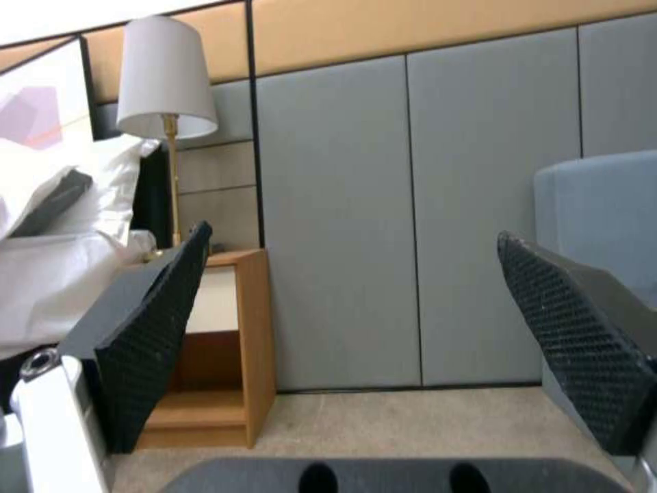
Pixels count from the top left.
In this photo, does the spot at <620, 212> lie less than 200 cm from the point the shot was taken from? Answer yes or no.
Yes
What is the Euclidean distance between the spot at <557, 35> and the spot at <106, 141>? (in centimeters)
154.1 cm
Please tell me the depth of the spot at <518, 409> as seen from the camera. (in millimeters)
942 mm
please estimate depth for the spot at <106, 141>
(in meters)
1.171 m
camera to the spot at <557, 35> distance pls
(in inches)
42.1 in
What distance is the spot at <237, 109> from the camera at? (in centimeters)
123.6 cm
